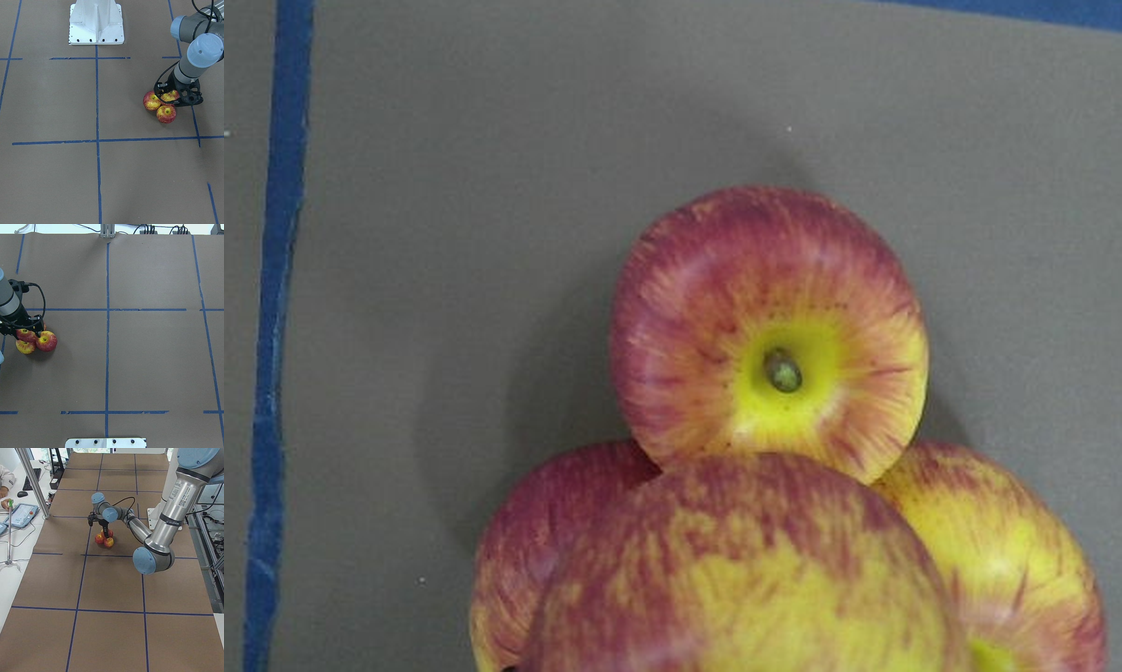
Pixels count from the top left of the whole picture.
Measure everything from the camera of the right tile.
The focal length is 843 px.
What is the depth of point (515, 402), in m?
0.232
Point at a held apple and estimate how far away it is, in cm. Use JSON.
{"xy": [741, 585], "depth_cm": 12.2}
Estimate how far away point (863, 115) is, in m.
0.221
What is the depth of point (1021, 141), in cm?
22.2
